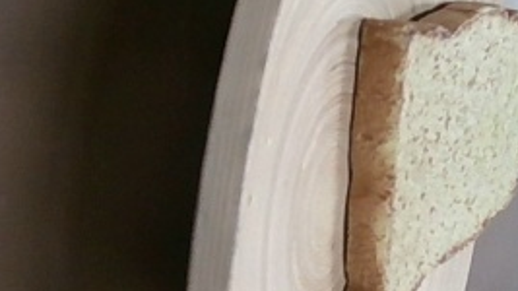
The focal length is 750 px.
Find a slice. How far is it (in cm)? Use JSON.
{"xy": [447, 76], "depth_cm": 25.9}
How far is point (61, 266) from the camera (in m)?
0.185
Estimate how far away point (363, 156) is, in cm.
24.0
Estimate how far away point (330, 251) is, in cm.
24.4
